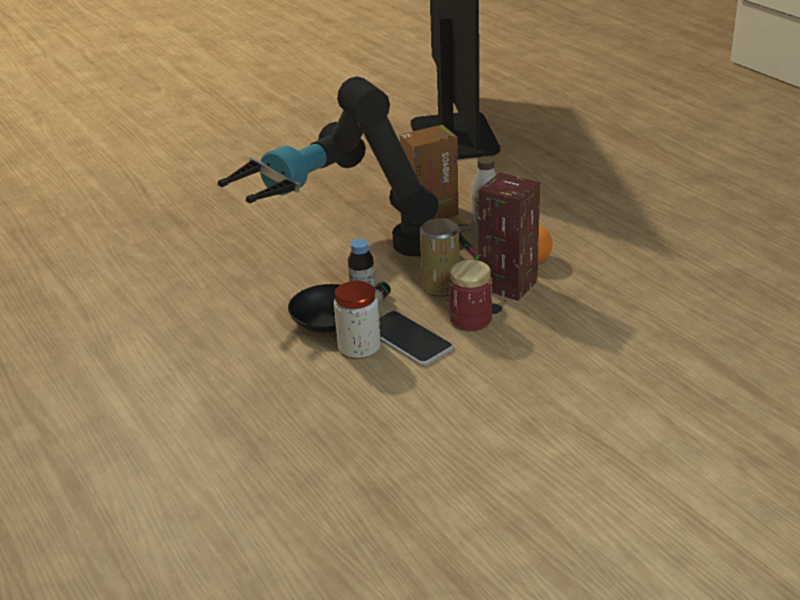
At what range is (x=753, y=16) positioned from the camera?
8.448ft

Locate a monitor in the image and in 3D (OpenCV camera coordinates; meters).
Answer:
(458,78), at (0.120, -0.456, 2.241)

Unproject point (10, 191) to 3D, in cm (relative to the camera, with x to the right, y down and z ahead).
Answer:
(-81.8, -22.8, 228.7)

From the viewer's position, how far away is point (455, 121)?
2.453 meters

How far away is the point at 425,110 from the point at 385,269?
27.44 inches

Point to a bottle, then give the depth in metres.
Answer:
(361, 262), 1.840 metres

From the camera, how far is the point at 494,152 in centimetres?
231.9

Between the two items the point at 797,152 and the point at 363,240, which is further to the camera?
the point at 797,152

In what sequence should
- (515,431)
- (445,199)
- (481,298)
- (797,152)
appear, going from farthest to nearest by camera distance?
1. (797,152)
2. (445,199)
3. (481,298)
4. (515,431)

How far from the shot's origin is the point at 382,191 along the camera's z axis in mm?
2211

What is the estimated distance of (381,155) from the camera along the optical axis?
1.873 metres

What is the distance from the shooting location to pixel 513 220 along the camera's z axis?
177.6cm

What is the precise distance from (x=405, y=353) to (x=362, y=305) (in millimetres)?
114

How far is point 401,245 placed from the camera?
78.20 inches

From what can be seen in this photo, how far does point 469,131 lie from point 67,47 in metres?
1.378

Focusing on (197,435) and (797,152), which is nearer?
(197,435)

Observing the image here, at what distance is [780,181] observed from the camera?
7.116 ft

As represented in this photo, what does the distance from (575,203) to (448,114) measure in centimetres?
38.3

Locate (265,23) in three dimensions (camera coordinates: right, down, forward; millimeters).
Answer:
(-381, -784, 3087)
